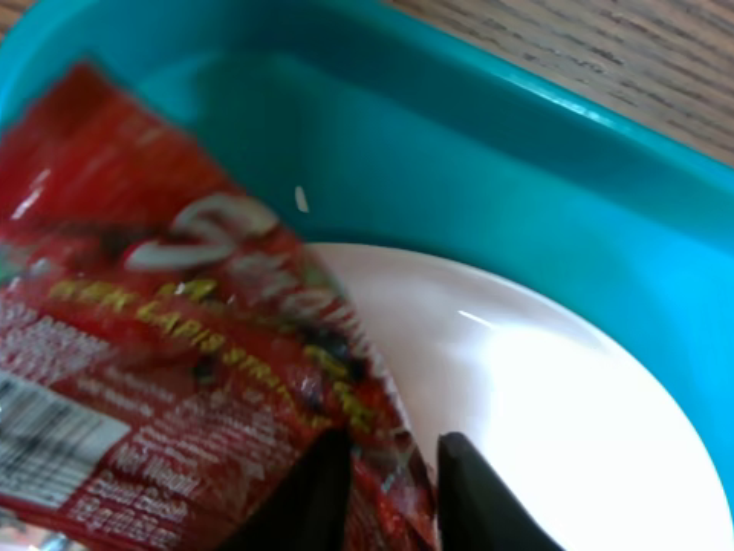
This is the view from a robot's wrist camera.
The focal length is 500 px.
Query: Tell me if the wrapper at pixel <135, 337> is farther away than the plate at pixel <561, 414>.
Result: no
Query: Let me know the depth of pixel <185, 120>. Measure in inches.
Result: 4.4 inches
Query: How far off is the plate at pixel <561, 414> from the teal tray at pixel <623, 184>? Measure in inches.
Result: 2.2 inches
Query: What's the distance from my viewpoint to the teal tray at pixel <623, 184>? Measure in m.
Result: 0.107 metres
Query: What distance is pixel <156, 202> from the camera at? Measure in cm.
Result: 8.6 centimetres
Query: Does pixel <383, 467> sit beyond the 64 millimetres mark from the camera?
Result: yes
